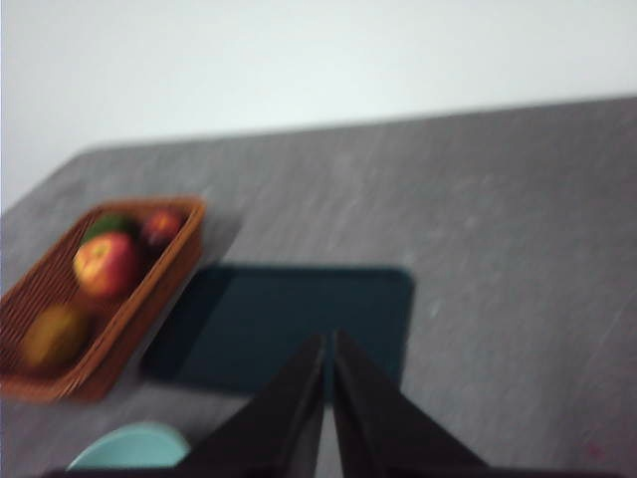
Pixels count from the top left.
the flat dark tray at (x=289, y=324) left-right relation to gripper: Left
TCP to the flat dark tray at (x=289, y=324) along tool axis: 29 cm
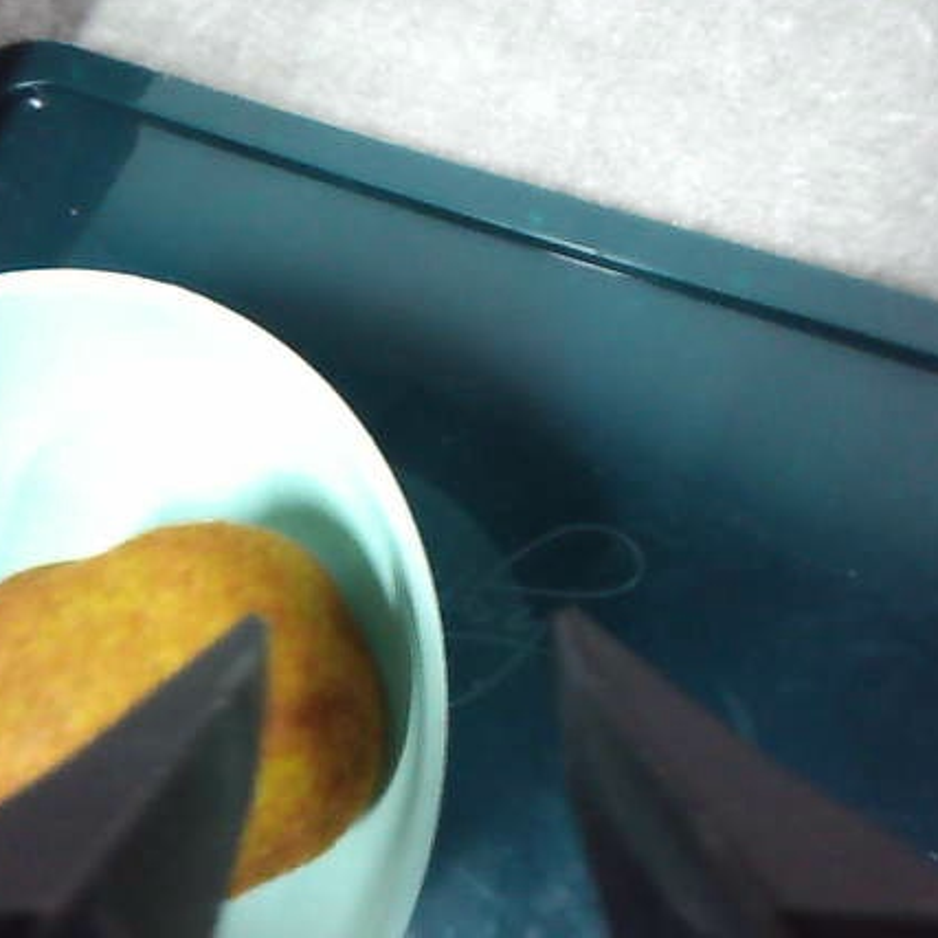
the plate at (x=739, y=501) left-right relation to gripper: Right
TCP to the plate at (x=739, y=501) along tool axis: 5 cm
